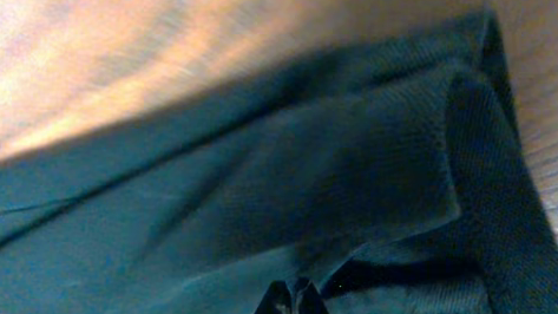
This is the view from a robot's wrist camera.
Query: The surface at (153, 92) and the surface at (432, 145): which of them is farther from the lens?
Result: surface at (153, 92)
Query: Next: the surface at (545, 133) or the surface at (287, 198), which is closer to the camera?
Result: surface at (545, 133)
Query: I'd like the distance from the camera to the surface at (230, 43). Answer in mm. Digits only.
Result: 118
Query: Please tell me the depth of the surface at (400, 5) as seen from the camera. Answer in mm. Digits only.
Result: 97
Query: Less than 220 mm from the camera: is that where the surface at (525, 162) is?
Result: yes
Query: Distance of the surface at (153, 92) relative to the surface at (400, 5), in mm? Digits only.
Result: 84
